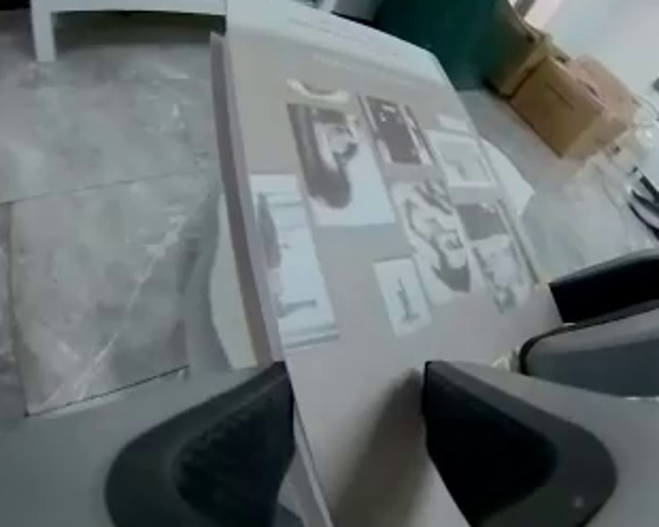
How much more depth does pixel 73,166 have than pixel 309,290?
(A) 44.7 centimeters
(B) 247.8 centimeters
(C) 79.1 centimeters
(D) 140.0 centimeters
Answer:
(A) 44.7 centimeters
